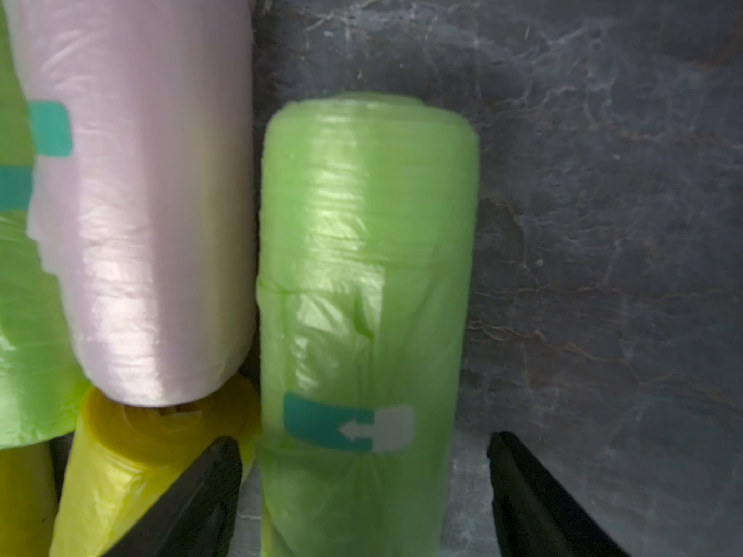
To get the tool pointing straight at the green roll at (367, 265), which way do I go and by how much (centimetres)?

right by 0.1 centimeters, then up by 5.7 centimeters

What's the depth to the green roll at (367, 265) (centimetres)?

approximately 6.8 centimeters

